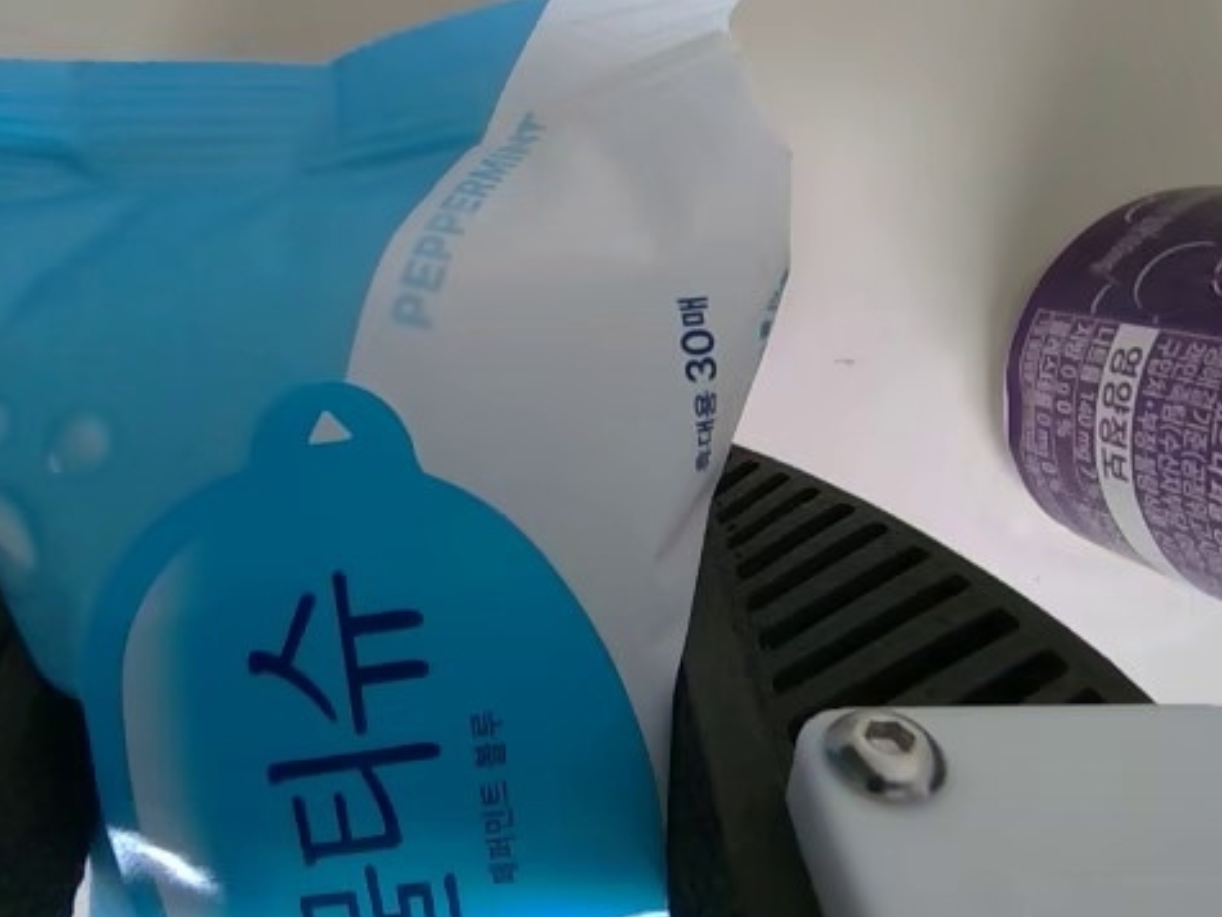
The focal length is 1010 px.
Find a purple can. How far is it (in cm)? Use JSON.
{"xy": [1156, 394], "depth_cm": 12.6}
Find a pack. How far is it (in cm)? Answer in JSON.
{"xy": [388, 625], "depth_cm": 7.4}
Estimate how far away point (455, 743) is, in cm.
7.6
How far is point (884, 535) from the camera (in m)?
0.09
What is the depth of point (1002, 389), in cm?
15.4
